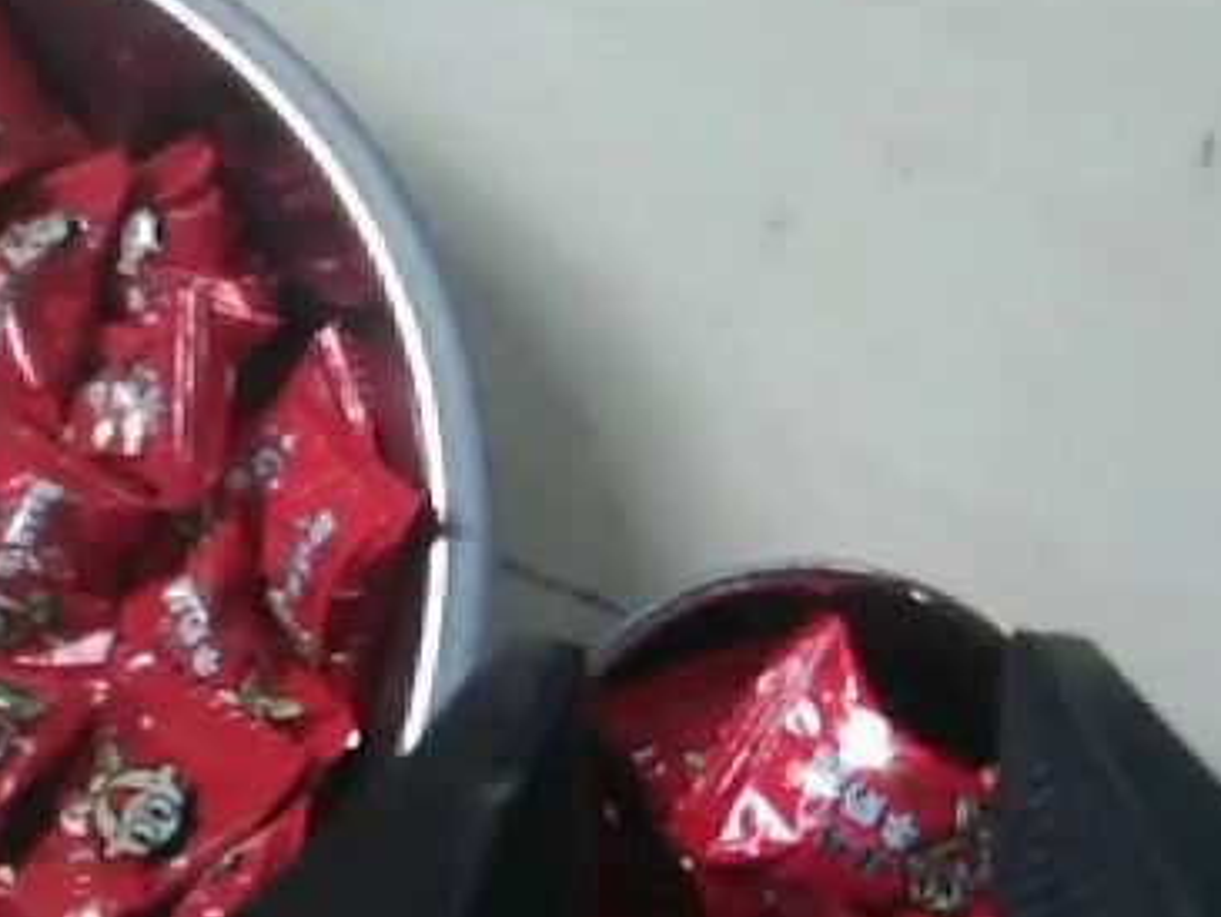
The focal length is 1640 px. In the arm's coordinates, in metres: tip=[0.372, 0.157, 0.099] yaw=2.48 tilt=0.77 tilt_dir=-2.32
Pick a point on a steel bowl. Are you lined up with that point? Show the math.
Steel bowl: at (148, 48)
Going straight down, the gripper lands at: (746, 825)
Error right in the picture ≈ -0.090 m
Error up in the picture ≈ 0.117 m
Picture right, in the arm's axes = (cos(yaw), sin(yaw)) = (cos(2.48), sin(2.48)) = (-0.789, 0.614)
Picture up, in the arm's axes = (-sin(yaw), cos(yaw)) = (-0.614, -0.789)
Move = error right × picture right + error up × picture up = -0.090 × (-0.789, 0.614) + 0.117 × (-0.614, -0.789) = (-0.001, -0.148) m
Target = tip + move = (0.372, 0.157) + (-0.001, -0.148) = (0.371, 0.009) m
Distance to move = √((-0.001)² + (-0.148)²) = 0.148 m
Lined up (within 0.02 m)? 0.148 ≥ 0.02, so no
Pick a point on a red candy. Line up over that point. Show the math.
Red candy: at (21, 312)
Going straight down, the gripper lands at: (746, 825)
Error right in the picture ≈ -0.103 m
Error up in the picture ≈ 0.075 m
Picture right, in the arm's axes = (cos(yaw), sin(yaw)) = (cos(2.48), sin(2.48)) = (-0.789, 0.614)
Picture up, in the arm's axes = (-sin(yaw), cos(yaw)) = (-0.614, -0.789)
Move = error right × picture right + error up × picture up = -0.103 × (-0.789, 0.614) + 0.075 × (-0.614, -0.789) = (0.035, -0.122) m
Target = tip + move = (0.372, 0.157) + (0.035, -0.122) = (0.407, 0.035) m
Distance to move = √(0.035² + (-0.122)²) = 0.127 m
Already lined up (within 0.02 m)? 0.127 ≥ 0.02, so no
